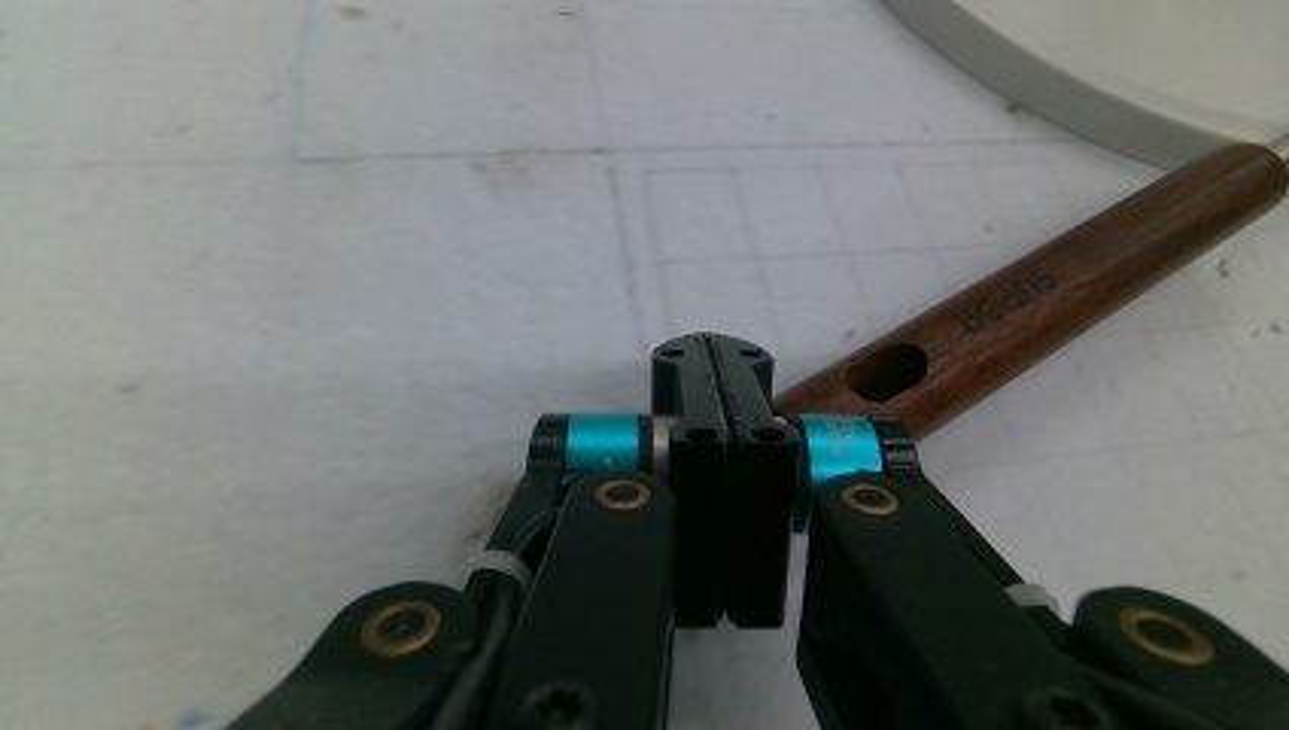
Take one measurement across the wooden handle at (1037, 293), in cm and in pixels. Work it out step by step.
Real size ~ 1.7 cm
Endpoints: (1019, 260), (1066, 342)
Size in pixels = sqrt((1066 - 1019)**2 + (342 - 260)**2) = 95 px
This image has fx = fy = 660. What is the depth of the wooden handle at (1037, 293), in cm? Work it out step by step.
Distance from the camera = focal length * real size / size in pixels = 660 * 1.7 / 95 = 11.8 cm
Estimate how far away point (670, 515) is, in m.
0.066
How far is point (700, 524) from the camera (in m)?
0.078
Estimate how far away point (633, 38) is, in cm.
16.3
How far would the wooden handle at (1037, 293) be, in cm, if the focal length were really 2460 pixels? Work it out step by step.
Distance from the camera = focal length * real size / size in pixels = 2460 * 1.7 / 95 = 44.0 cm
